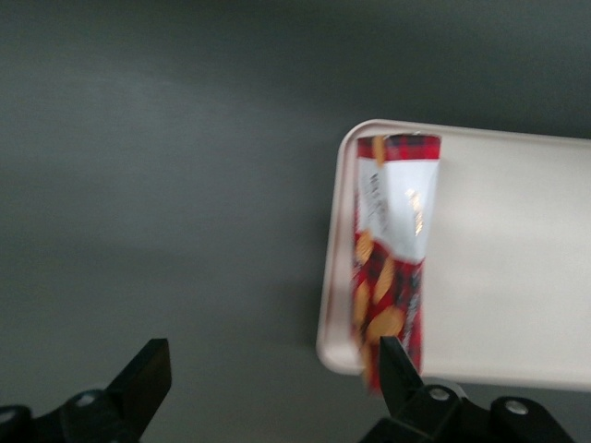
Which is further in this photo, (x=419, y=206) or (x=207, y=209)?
(x=207, y=209)

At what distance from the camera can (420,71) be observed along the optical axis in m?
0.347

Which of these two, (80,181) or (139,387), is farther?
(80,181)

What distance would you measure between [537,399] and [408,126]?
34.9 centimetres

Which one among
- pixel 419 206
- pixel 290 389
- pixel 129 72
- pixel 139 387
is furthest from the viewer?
pixel 290 389

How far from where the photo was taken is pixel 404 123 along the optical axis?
353mm

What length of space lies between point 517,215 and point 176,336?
0.389 meters

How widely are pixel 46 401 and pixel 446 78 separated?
1.824 ft

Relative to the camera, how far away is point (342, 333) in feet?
1.295

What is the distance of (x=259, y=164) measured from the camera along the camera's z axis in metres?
0.361

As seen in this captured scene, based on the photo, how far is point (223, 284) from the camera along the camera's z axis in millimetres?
384

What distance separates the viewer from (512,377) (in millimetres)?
409

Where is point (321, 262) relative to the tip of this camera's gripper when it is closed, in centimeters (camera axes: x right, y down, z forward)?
(3.7, -1.4, 21.8)

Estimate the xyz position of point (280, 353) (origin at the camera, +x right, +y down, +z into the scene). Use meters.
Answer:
(-0.020, 0.143, 0.401)

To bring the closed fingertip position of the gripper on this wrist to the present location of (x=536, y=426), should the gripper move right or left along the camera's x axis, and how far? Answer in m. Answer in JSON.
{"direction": "right", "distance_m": 0.071}

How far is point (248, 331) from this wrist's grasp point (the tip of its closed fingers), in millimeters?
244

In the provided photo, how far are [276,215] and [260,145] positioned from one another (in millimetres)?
72

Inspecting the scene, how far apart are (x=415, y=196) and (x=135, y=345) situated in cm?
33.7

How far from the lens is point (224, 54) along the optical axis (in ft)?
1.117

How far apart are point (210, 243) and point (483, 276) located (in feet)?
0.968

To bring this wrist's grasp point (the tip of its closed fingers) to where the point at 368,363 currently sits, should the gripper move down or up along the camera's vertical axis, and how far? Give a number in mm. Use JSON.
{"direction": "down", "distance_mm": 60}

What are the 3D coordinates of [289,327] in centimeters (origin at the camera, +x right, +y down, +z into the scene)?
(-0.9, 11.1, 39.6)

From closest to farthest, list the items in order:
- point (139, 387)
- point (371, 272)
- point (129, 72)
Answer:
point (139, 387) → point (371, 272) → point (129, 72)

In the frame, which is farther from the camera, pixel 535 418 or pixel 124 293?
pixel 124 293

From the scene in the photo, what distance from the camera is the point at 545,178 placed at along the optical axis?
0.367m

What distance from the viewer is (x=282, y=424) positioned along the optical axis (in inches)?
16.48

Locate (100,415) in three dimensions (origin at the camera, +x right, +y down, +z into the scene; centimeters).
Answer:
(-5.2, 5.0, 9.4)
